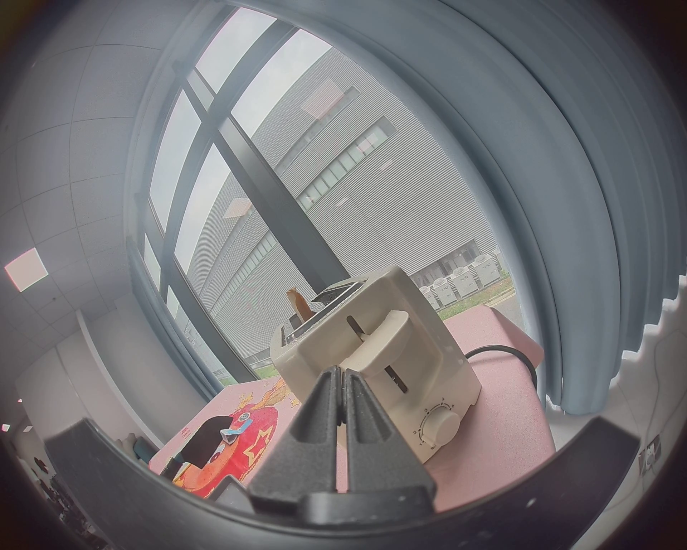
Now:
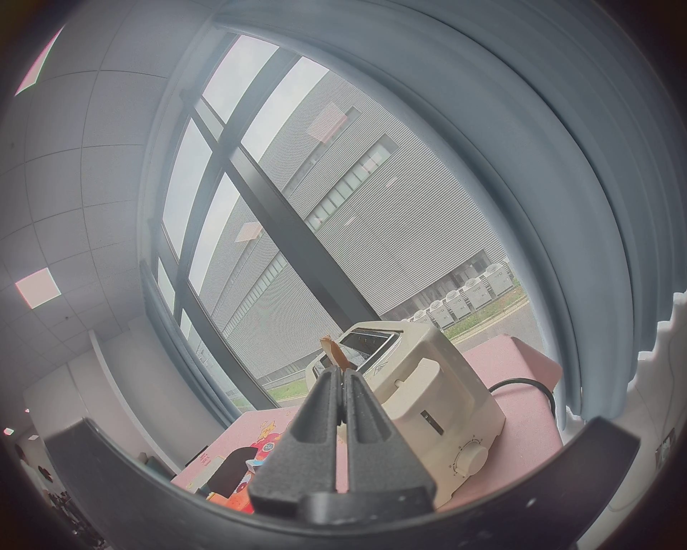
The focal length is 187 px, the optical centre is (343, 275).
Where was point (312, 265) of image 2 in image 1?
[301, 244]
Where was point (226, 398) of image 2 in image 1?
[213, 377]
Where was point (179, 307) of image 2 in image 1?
[164, 284]
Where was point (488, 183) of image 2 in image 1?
[482, 170]
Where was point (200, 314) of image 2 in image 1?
[187, 292]
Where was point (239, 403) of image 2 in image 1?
[227, 382]
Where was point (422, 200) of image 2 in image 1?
[415, 184]
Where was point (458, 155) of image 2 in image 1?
[454, 139]
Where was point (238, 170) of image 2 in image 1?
[228, 144]
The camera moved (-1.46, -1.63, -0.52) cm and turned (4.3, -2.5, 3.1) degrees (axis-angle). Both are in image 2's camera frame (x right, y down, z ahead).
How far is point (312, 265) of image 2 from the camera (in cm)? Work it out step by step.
Same point in image 1: (301, 244)
Lens distortion: small
Corrected for the turn = (301, 244) rotated by (-4.3, 2.5, -3.1) degrees = (309, 261)
Disparity in y = 261 − 265 = -4 px, too small to triangulate
Depth by eye ≈ 65.9 cm
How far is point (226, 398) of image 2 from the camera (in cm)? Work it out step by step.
Same point in image 1: (213, 377)
Lens distortion: too large to triangulate
Depth by eye ≈ 168.1 cm
